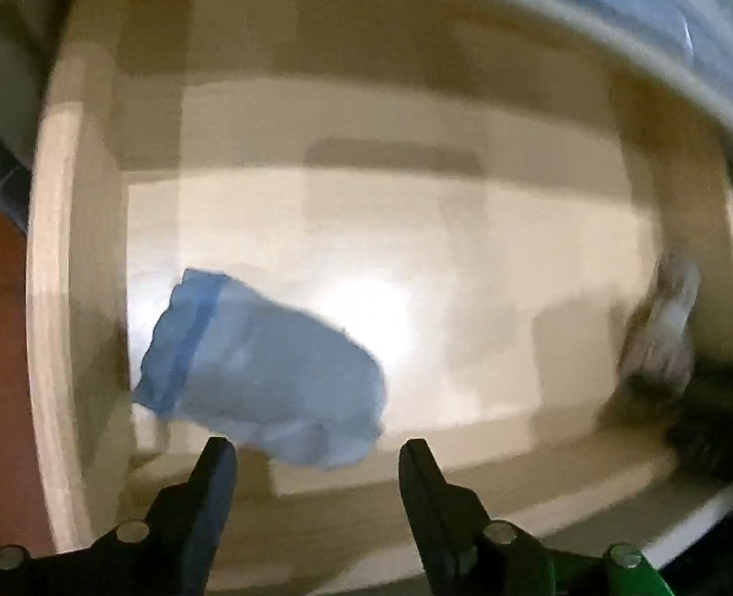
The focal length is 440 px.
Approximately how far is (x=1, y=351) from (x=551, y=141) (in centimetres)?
63.4

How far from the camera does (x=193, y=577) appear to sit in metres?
0.07

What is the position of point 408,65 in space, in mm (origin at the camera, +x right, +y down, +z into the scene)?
(27, -133, 226)

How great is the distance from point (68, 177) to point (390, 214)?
0.491 ft

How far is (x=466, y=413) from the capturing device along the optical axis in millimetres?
224

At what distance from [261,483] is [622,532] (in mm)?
171

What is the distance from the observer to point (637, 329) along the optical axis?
28.2 centimetres

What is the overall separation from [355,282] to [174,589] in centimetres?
16.4

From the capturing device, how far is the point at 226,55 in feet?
0.61

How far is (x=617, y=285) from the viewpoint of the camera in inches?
11.05

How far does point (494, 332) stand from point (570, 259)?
8.2 cm

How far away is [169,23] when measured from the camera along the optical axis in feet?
0.55

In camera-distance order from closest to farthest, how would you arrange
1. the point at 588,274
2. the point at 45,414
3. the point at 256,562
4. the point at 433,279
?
the point at 45,414, the point at 256,562, the point at 433,279, the point at 588,274

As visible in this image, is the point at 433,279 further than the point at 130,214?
Yes

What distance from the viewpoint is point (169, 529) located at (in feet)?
0.23

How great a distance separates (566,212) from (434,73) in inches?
4.77

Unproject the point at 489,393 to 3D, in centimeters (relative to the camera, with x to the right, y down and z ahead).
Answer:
(6.8, 5.1, 23.0)

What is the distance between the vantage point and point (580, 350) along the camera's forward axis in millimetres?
260

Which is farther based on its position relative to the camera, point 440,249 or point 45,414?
point 440,249

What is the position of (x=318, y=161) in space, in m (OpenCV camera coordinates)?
(-0.023, -0.067, 0.206)

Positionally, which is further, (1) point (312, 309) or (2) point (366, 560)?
(1) point (312, 309)

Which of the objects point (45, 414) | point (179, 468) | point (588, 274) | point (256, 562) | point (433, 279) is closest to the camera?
point (45, 414)

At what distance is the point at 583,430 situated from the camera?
25.8 cm
